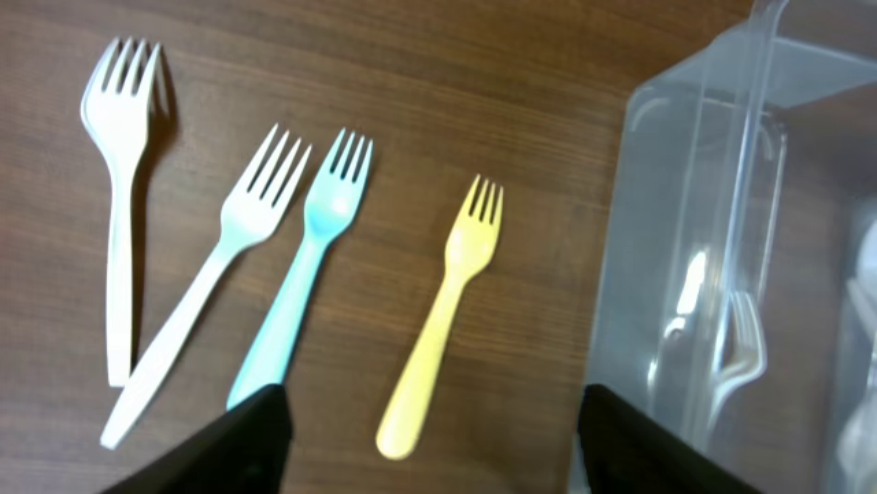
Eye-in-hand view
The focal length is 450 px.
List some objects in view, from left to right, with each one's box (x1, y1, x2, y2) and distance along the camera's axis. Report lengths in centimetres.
- white plastic fork: [81, 38, 160, 387], 19.7 cm
- white plastic fork: [100, 125, 311, 449], 22.3 cm
- light blue fork: [226, 129, 373, 410], 22.8 cm
- yellow fork: [377, 176, 503, 460], 24.2 cm
- clear plastic container: [586, 0, 877, 494], 28.8 cm
- white plastic fork: [684, 291, 767, 451], 28.3 cm

